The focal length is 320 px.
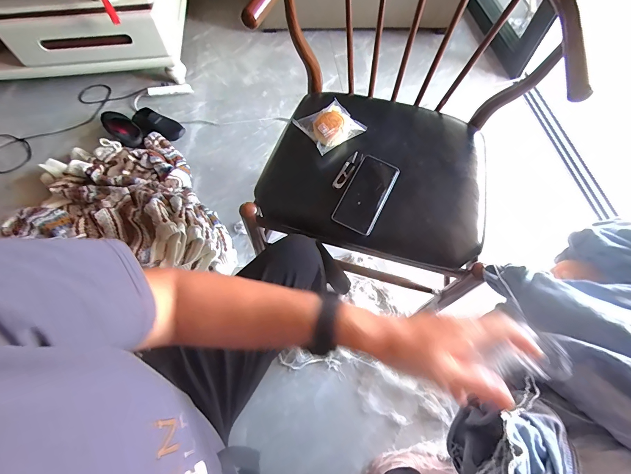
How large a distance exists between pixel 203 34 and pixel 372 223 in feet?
4.47

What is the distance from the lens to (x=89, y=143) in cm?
109.6

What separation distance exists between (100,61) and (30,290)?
1.25m

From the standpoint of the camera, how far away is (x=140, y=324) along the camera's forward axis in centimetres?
25.1

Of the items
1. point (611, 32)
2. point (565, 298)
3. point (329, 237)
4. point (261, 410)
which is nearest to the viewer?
point (565, 298)

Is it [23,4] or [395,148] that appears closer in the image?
[395,148]

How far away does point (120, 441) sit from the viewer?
0.21 meters

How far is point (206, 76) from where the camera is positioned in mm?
1325

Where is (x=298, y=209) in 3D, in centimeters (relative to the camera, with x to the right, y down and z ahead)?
(-3.2, -5.4, 61.9)

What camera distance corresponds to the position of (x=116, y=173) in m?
1.03

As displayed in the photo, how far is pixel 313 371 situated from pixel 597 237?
26.55 inches

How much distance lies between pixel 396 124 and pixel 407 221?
0.793 ft

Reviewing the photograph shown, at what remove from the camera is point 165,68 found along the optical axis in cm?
117.7

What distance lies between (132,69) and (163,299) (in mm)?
1213

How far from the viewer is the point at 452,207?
1.945 ft

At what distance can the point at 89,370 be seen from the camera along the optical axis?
0.20 m

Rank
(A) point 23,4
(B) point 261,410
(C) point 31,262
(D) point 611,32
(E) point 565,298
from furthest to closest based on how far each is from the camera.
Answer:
(D) point 611,32
(A) point 23,4
(B) point 261,410
(E) point 565,298
(C) point 31,262

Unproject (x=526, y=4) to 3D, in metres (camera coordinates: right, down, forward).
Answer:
(0.884, -0.974, 1.337)

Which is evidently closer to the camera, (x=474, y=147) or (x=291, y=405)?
(x=474, y=147)

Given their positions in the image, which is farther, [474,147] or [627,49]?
[627,49]

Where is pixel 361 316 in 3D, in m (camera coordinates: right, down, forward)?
(0.043, 0.074, 0.294)

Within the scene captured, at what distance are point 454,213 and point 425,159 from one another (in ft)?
0.43

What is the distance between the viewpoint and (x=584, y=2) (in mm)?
1046
